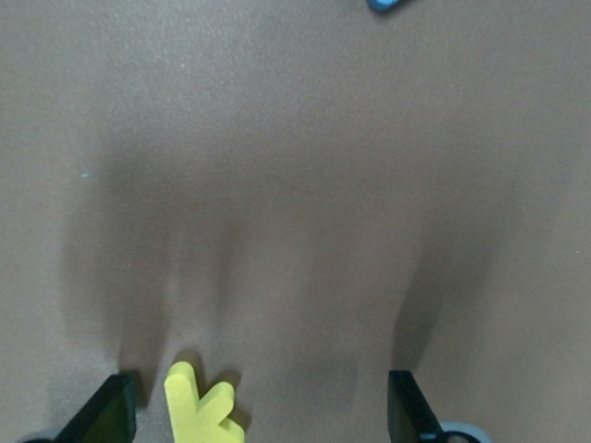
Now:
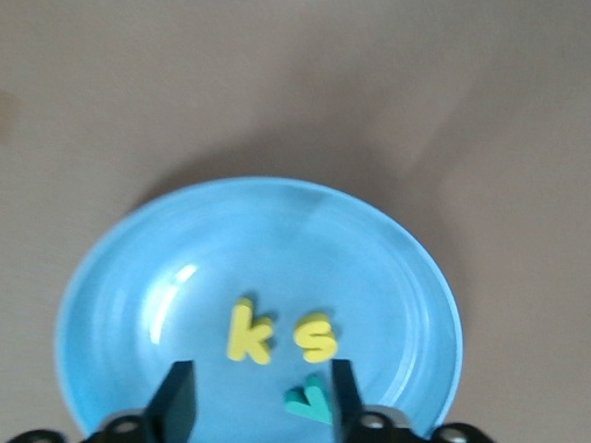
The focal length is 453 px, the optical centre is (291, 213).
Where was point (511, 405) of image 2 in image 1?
out of view
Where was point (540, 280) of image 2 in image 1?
out of view
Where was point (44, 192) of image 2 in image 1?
out of view
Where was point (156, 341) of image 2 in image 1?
out of view
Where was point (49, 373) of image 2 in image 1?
out of view
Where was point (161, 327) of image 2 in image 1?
out of view
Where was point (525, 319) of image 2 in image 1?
out of view
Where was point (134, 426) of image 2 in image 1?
on the gripper
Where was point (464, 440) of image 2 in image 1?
on the gripper
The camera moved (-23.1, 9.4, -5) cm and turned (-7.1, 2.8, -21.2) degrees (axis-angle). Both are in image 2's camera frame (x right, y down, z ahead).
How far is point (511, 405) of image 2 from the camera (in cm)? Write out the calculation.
Match in image 1: out of view, so can't triangulate
Depth by eye: about 26.4 cm
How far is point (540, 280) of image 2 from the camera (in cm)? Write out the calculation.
Match in image 1: out of view, so can't triangulate
Depth by eye: about 23.8 cm
